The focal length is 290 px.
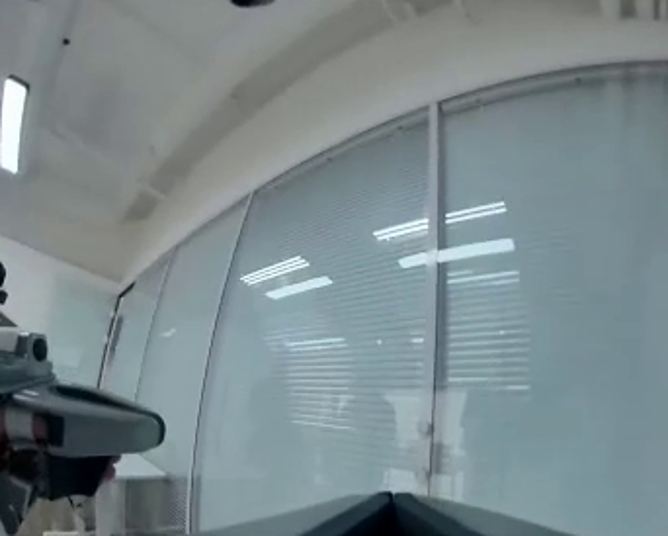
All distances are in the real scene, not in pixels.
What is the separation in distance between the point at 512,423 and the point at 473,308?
0.283 m

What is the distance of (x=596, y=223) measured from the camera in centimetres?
53.5

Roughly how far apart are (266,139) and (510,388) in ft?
6.897

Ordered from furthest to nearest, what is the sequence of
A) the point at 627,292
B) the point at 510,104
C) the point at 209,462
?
the point at 209,462 → the point at 510,104 → the point at 627,292

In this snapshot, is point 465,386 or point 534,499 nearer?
point 534,499

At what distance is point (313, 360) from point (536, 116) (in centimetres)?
104.9

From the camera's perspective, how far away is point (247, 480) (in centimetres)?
86.2

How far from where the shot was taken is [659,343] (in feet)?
1.125

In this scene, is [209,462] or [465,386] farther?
[209,462]

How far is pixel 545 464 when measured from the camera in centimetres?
37.9

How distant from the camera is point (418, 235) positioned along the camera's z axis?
33.09 inches

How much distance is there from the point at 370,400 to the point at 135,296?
3230 mm

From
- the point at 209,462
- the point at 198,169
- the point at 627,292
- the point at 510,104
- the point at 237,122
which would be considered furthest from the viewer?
the point at 198,169

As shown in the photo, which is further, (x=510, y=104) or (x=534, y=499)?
(x=510, y=104)

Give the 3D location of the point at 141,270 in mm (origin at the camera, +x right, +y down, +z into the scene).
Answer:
(-2153, -53, 3195)

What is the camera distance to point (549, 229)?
60.6 cm

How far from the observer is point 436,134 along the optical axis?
998 millimetres

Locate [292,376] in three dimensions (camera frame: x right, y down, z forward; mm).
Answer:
(-145, 343, 917)

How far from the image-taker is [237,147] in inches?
96.94

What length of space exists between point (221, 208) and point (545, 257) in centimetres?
194.6

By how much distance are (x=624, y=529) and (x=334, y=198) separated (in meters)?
1.298

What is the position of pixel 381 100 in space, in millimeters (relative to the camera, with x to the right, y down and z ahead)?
(197, -800, 1370)

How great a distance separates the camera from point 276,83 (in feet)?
7.371
